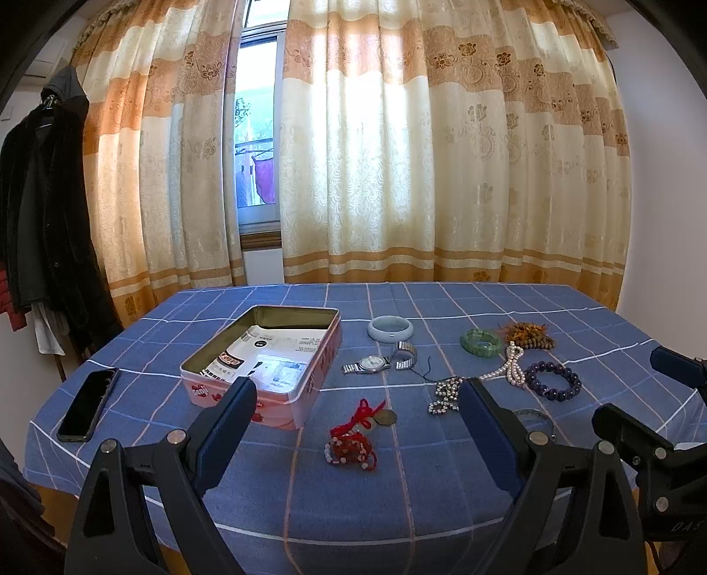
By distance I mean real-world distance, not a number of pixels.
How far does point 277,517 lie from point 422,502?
0.362 ft

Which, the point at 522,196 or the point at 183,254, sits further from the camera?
the point at 522,196

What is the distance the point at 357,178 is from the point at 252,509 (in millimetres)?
916

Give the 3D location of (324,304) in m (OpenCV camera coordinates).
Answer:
(-0.065, -0.003, 0.549)

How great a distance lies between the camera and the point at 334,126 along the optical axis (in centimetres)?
76.2

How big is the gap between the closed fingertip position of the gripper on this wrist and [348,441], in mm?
118

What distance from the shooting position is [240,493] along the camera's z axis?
166 millimetres

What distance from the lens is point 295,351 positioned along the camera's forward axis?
37.9 centimetres

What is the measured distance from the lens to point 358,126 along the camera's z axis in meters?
0.78

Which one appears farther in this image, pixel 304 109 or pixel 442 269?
pixel 442 269

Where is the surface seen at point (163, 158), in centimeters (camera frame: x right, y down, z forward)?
(-77.0, -58.8, 76.4)

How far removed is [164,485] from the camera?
4.4 cm

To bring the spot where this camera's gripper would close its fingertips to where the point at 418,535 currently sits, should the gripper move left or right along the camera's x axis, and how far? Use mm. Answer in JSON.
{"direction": "right", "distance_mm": 44}

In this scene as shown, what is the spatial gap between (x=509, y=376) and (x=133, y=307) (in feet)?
4.26

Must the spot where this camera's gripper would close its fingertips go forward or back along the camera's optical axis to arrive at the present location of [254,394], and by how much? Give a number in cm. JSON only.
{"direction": "back", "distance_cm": 3.1}

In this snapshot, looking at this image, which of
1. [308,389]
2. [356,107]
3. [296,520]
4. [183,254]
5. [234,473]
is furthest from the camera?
[183,254]

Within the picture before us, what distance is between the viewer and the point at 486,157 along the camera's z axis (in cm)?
83.2

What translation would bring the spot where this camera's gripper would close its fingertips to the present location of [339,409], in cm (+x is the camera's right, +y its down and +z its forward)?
(-1.7, 7.5, 14.2)

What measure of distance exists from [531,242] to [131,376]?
142.2 cm

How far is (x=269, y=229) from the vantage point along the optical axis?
1.01m

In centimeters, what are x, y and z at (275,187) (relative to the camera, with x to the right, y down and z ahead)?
(-34.0, -49.6, 103.0)

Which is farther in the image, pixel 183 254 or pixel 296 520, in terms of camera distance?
pixel 183 254

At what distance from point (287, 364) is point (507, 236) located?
1.04 metres

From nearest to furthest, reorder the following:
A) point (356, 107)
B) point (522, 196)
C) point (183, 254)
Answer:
point (356, 107)
point (183, 254)
point (522, 196)

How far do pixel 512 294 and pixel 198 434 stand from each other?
0.67m

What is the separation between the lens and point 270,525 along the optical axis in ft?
0.47

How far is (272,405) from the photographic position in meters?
0.23
